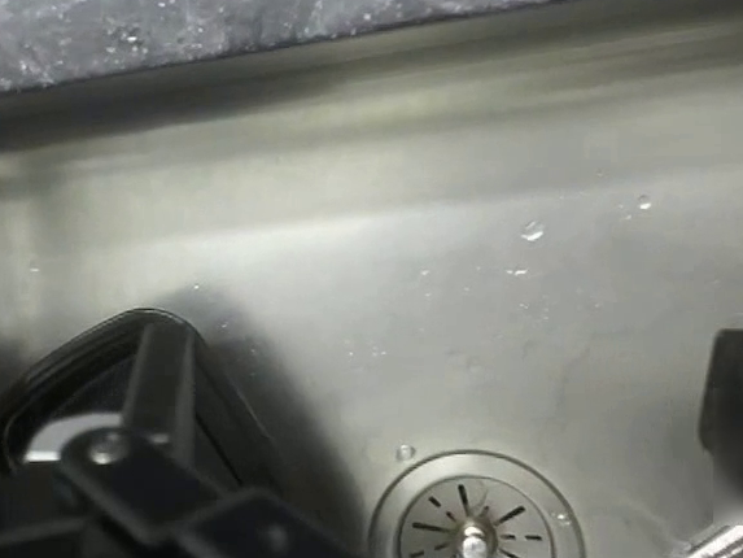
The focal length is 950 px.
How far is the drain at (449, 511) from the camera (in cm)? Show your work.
True size ≈ 10.4 cm
Edge pixels: (375, 515), (568, 507)
Size in pixels = √((568 − 375)² + (515 − 507)²) = 193 px
Distance = focal length × true size / size in pixels = 950 × 10.4 / 193 = 51.2 cm
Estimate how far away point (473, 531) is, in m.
0.519
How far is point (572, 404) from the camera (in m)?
0.500
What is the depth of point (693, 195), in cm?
47.4
